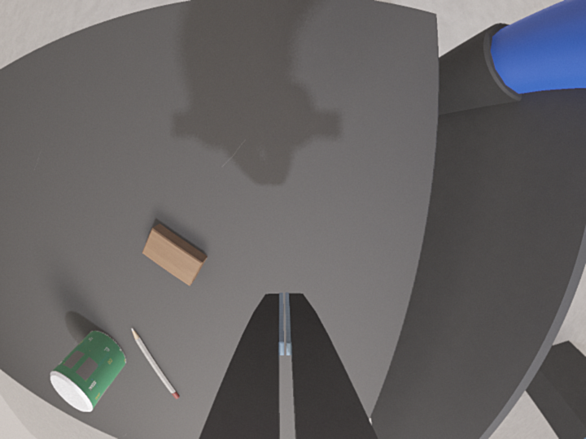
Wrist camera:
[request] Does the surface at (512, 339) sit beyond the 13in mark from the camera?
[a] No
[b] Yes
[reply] a
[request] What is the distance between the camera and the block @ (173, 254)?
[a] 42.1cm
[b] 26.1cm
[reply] b
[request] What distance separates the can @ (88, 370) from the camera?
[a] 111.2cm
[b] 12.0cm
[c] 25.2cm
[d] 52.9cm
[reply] c
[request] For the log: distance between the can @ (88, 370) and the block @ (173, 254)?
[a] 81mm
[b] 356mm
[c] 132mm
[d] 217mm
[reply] d
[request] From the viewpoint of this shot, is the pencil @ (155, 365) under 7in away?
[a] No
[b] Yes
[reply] a
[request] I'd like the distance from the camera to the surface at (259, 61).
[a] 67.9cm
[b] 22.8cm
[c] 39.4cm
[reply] b
